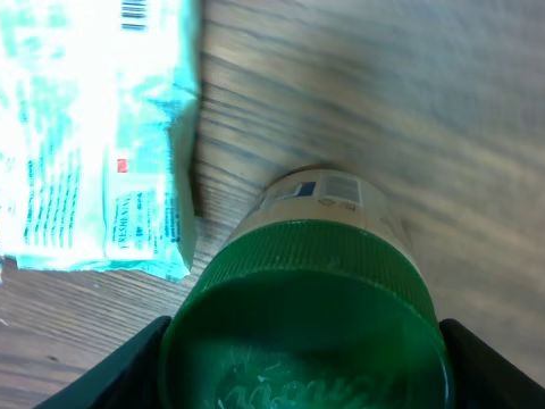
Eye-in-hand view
If the teal packet seen at [89, 86] is dragged toward the green-lidded jar, which side of the teal packet seen at [89, 86] leads, right or left?
[A] left
[B] right
-> B
Were this image turned on its side clockwise, would the teal packet seen at [89, 86] be shown below or above the green-lidded jar?
[A] below
[B] above
-> B
For the teal packet seen at [89, 86] and the green-lidded jar to be equally far from the camera by moving only the green-lidded jar, should the green-lidded jar go toward the camera or away from the camera?
[A] away from the camera
[B] toward the camera
-> A
